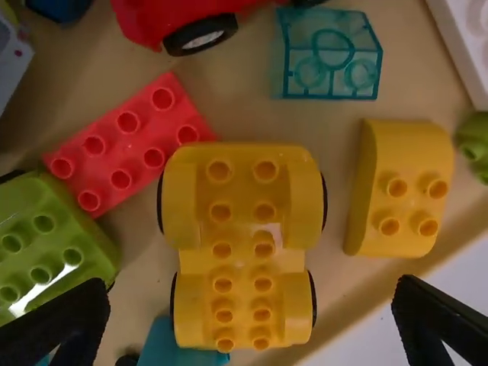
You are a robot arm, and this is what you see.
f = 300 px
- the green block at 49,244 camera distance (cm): 12
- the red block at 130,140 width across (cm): 3
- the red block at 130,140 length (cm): 6
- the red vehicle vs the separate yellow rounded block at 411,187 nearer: red vehicle
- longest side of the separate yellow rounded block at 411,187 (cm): 6
